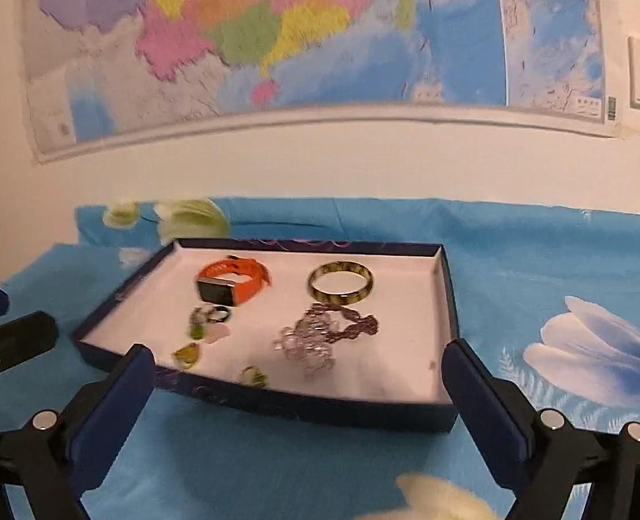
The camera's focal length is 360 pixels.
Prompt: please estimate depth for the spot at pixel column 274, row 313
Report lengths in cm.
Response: 30.3 cm

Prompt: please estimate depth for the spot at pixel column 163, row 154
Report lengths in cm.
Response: 44.4 cm

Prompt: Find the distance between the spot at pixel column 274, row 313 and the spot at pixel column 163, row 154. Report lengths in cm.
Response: 30.0 cm

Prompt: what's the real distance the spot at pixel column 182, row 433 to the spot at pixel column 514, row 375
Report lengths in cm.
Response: 22.9 cm

